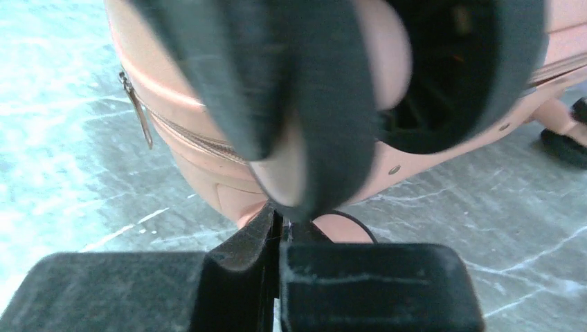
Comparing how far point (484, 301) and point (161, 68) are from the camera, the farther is point (484, 301).
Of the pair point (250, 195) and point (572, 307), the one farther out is point (572, 307).
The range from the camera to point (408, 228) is 24.5 centimetres.
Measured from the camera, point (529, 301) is 21.4 centimetres away.
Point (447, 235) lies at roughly 24.3 centimetres from the camera.
